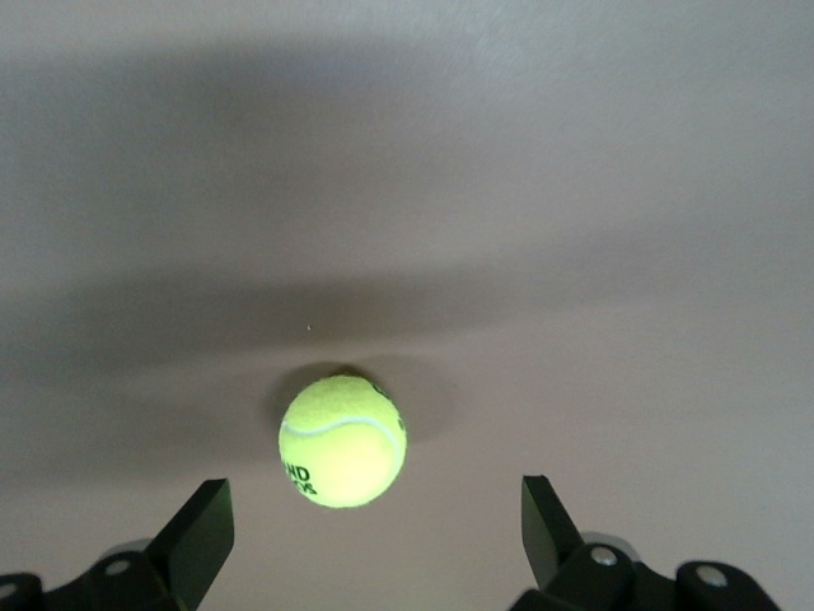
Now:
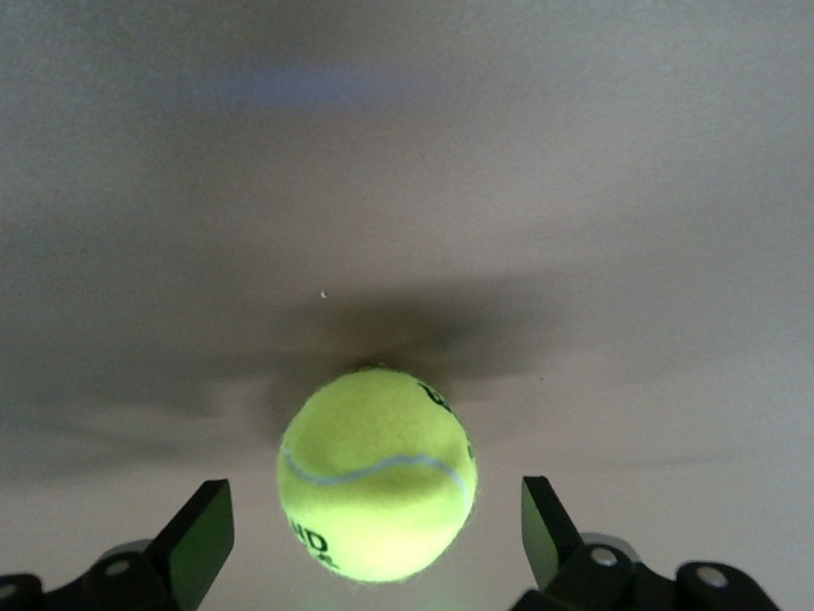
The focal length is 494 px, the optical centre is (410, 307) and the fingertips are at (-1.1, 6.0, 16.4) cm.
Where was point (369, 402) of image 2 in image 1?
[335, 389]
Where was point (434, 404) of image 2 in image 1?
[376, 392]
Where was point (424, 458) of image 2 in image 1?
[367, 419]
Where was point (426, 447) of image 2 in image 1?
[369, 413]
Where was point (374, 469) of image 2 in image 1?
[337, 425]
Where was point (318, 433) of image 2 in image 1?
[304, 407]
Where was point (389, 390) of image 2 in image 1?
[348, 383]
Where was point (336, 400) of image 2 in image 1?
[315, 390]
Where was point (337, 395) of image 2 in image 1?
[316, 387]
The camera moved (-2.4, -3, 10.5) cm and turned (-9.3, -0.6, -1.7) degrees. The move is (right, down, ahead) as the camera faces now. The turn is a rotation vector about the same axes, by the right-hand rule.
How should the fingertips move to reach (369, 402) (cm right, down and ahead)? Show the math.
Same point in image 1: (335, 389)
Lens distortion: small
With the camera's turn undone = (335, 389) rotated by (9.3, 0.6, 1.7) degrees = (340, 306)
Parallax in y = 306 − 402 = -96 px
Pixels from centre = 306 − 307 = -1 px
Depth = (focal length × move down − pixels from centre × move ahead) ÷ parallax = (494 × (-3) − (-1) × 10.5) ÷ (-96) = (-1482 − (-10.5)) ÷ (-96) = -1471.5 ÷ (-96) = 15.3 cm
Right of the camera = (x − centre x) × depth ÷ focal length = (369 − 410) × 15.3 ÷ 494 = -1.3 cm
Down from the camera = (y − centre y) × depth ÷ focal length = (402 − 307) × 15.3 ÷ 494 = 2.9 cm
Offset = (right, down, depth) − fingertips = (-1.3, 2.9, 15.3) − (-1.1, 6.0, 16.4) = (-0.2, -3.1, -1.1) cm
Would closing now pinch that exact spot? no
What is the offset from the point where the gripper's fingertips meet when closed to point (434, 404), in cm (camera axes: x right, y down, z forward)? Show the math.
Same point in image 1: (376, 392)
Lens distortion: small
With the camera's turn undone = (376, 392) rotated by (9.3, 0.6, 1.7) degrees = (380, 310)
Parallax in y = 310 − 404 = -94 px
Pixels from centre = 310 − 307 = 3 px
Depth = (focal length × move down − pixels from centre × move ahead) ÷ parallax = (494 × (-3) − 3 × 10.5) ÷ (-94) = (-1482 − 31.5) ÷ (-94) = -1513.5 ÷ (-94) = 16.1 cm
Right of the camera = (x − centre x) × depth ÷ focal length = (434 − 410) × 16.1 ÷ 494 = 0.8 cm
Down from the camera = (y − centre y) × depth ÷ focal length = (404 − 307) × 16.1 ÷ 494 = 3.2 cm
Offset = (right, down, depth) − fingertips = (0.8, 3.2, 16.1) − (-1.1, 6.0, 16.4) = (1.9, -2.8, -0.3) cm
Would closing now pinch that exact spot? no
